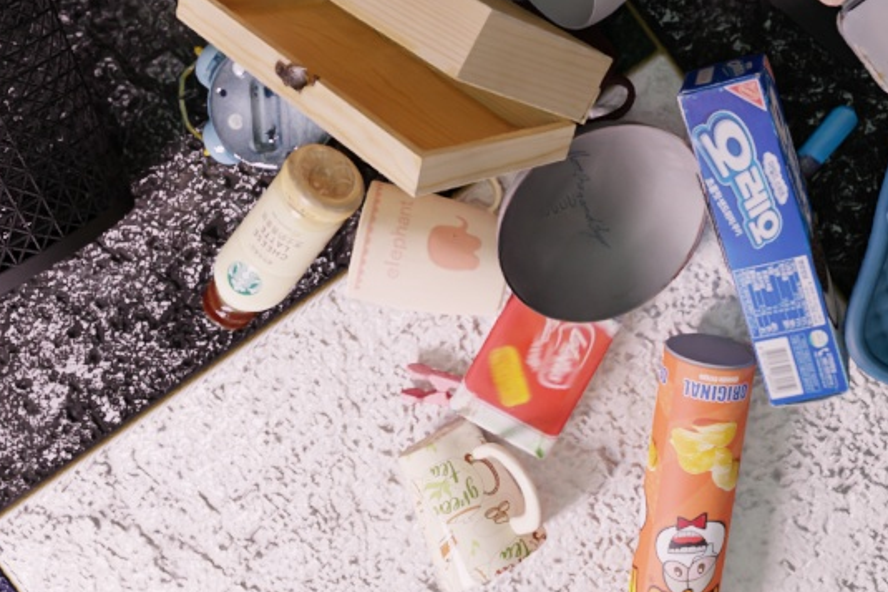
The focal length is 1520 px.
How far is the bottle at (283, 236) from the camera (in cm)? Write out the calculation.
Opposite edges: (345, 154), (212, 319)
True size ≈ 14.5 cm
Size in pixels = √((345 − 212)² + (319 − 154)²) = 212 px
Depth = focal length × true size / size in pixels = 1520 × 14.5 / 212 = 104.0 cm
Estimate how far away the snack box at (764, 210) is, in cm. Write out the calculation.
Opposite edges: (719, 63), (817, 399)
True size ≈ 22.7 cm
Size in pixels = √((817 − 719)² + (399 − 63)²) = 350 px
Depth = focal length × true size / size in pixels = 1520 × 22.7 / 350 = 98.6 cm
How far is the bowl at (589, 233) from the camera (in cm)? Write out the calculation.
Opposite edges: (498, 224), (705, 224)
True size ≈ 13.7 cm
Size in pixels = 705 − 498 = 207 px
Depth = focal length × true size / size in pixels = 1520 × 13.7 / 207 = 100.6 cm
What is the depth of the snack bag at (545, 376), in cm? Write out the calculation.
Opposite edges: (613, 320), (537, 457)
True size ≈ 10.7 cm
Size in pixels = √((613 − 537)² + (457 − 320)²) = 157 px
Depth = focal length × true size / size in pixels = 1520 × 10.7 / 157 = 103.6 cm
